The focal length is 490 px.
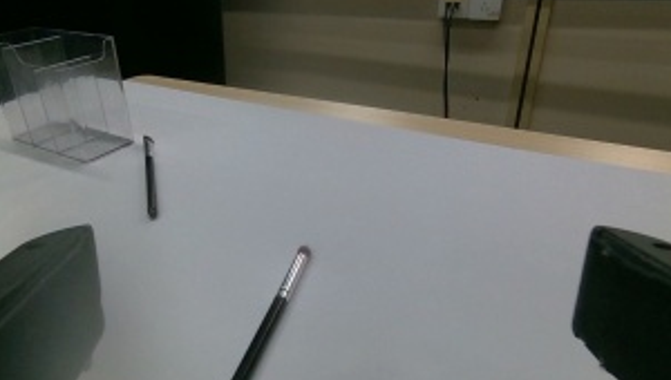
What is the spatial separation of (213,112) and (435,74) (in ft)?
3.796

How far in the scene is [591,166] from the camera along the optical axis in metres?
0.406

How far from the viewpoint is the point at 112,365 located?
0.220 meters

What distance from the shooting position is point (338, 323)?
0.248m

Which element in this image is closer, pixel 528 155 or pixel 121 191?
pixel 121 191

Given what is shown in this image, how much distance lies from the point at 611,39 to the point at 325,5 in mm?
829

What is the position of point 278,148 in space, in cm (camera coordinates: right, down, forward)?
(-5.3, -3.8, 44.5)

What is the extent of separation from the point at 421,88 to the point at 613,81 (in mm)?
522

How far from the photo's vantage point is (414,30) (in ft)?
5.035

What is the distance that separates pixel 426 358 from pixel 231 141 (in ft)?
0.982

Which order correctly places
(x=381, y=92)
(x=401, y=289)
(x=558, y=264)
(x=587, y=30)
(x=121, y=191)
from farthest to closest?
(x=381, y=92) → (x=587, y=30) → (x=121, y=191) → (x=558, y=264) → (x=401, y=289)

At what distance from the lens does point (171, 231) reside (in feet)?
1.065

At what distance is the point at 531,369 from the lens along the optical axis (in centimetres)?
22.2

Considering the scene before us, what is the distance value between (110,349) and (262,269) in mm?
95

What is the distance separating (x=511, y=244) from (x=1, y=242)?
0.337 meters

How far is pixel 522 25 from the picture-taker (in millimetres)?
1415

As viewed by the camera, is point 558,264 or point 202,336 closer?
point 202,336

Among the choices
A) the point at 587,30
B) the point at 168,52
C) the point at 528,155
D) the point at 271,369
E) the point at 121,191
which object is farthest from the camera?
the point at 587,30

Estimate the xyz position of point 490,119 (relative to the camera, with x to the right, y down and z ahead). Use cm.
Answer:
(47.6, -21.7, 156.2)

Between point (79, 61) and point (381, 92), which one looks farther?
point (381, 92)

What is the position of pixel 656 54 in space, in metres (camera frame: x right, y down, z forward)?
(0.814, -0.344, 1.326)

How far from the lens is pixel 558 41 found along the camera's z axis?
140.6 cm

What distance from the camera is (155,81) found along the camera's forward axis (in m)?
0.738
